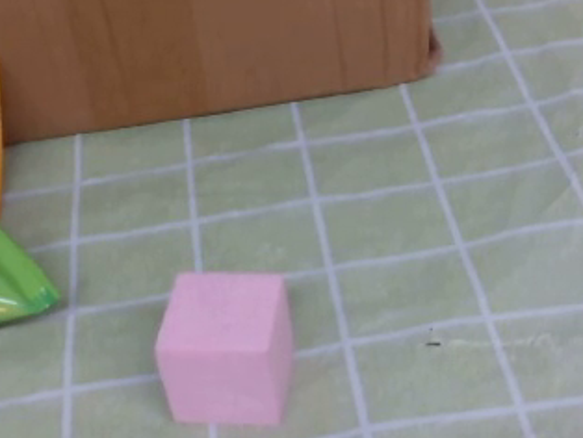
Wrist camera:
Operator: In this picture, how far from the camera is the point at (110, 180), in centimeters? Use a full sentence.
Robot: The camera is separated from the point at (110, 180) by 48.9 cm.
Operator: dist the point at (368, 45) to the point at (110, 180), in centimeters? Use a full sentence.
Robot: The vector from the point at (368, 45) to the point at (110, 180) has a length of 13.0 cm.
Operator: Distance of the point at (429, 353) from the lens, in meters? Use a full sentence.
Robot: The point at (429, 353) lies at roughly 0.394 m from the camera.
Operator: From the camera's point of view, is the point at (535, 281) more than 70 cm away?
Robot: No.
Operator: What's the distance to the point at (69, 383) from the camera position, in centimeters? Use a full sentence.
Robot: The point at (69, 383) lies at roughly 39.9 cm from the camera.
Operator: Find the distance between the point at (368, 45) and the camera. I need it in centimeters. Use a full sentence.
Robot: The range from the camera to the point at (368, 45) is 50.8 cm.
